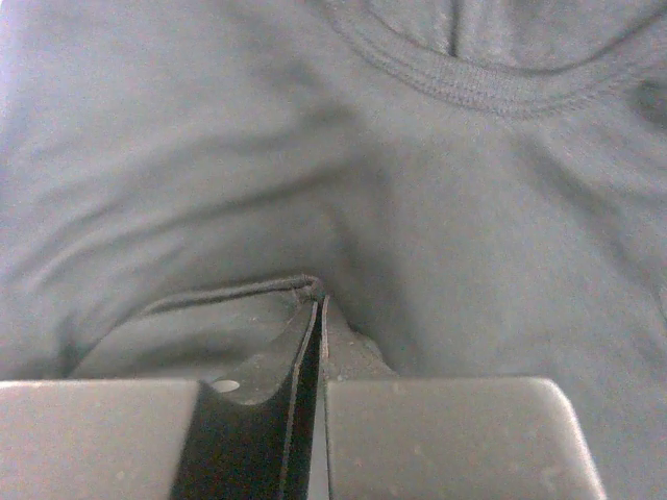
Q1. How far is the point at 588,30 from me, looking through this camera?
A1. Approx. 5.6 inches

Q2. what depth is the point at 523,214 at
A2. Approx. 6.3 inches

Q3. How far is the point at 592,96 from me, looking through this camera?
A3. Approx. 5.7 inches

Q4. Guess how far the point at 357,219 is from the lens.
A4. Approx. 6.9 inches

Q5. Estimate depth: the point at 449,96.
A5. Approx. 6.2 inches

Q6. How far back from the lens is the point at 266,340?
A6. Approx. 7.7 inches

Q7. Please tell me the depth of the point at 436,373 as seen from the camera.
A7. Approx. 7.2 inches

